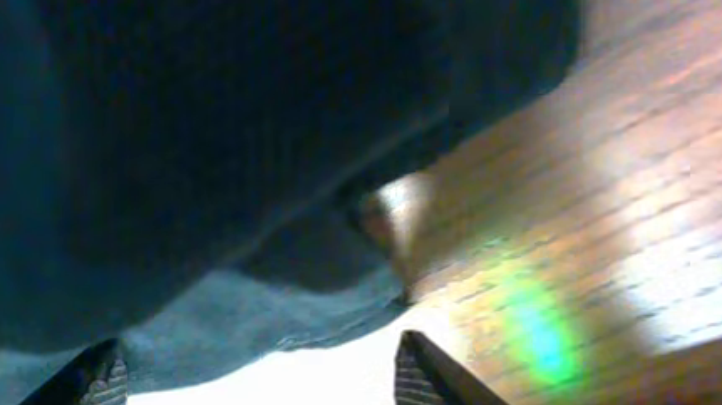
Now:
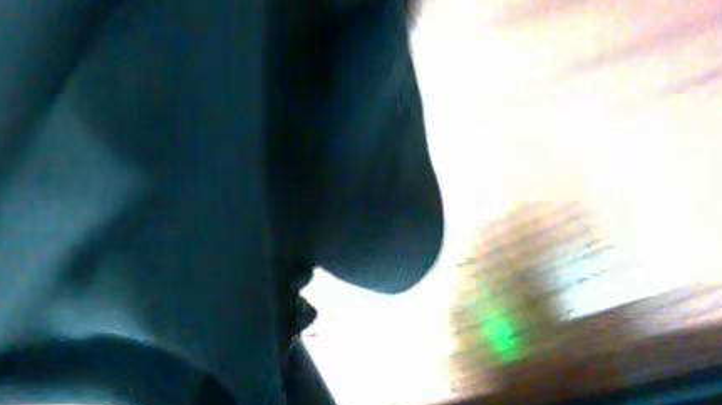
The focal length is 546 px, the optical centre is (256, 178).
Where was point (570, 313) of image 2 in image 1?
[670, 340]
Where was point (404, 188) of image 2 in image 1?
[326, 182]
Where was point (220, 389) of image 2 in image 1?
on the gripper
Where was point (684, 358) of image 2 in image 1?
out of view
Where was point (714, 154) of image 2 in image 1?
out of view
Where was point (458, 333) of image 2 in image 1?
hidden
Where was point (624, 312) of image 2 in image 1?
out of view
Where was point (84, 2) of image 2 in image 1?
out of view
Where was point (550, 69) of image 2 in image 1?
out of view
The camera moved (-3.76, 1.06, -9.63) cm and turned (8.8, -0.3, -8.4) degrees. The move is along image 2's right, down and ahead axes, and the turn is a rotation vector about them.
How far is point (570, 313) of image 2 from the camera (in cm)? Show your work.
In image 1: (670, 340)
Lens distortion: small
With the camera's turn undone = (670, 340) rotated by (-8.8, 0.3, 8.4) degrees = (667, 502)
Disparity in y = 502 − 313 = 189 px
Pixels from centre = 502 − 178 = 324 px
Depth = (focal length × move down − pixels from centre × move ahead) / disparity = (546 × 1.06 − 324 × (-9.63)) / 189 = (578.76 − (-3120.12)) / 189 = 3698.88 / 189 = 19.6 cm
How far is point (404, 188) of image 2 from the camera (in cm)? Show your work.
In image 1: (326, 182)
Lens distortion: small
With the camera's turn undone = (326, 182) rotated by (-8.8, 0.3, 8.4) degrees = (322, 277)
Disparity in y = 277 − 188 = 89 px
Pixels from centre = 277 − 178 = 99 px
Depth = (focal length × move down − pixels from centre × move ahead) / disparity = (546 × 1.06 − 99 × (-9.63)) / 89 = (578.76 − (-953.37)) / 89 = 1532.13 / 89 = 17.2 cm
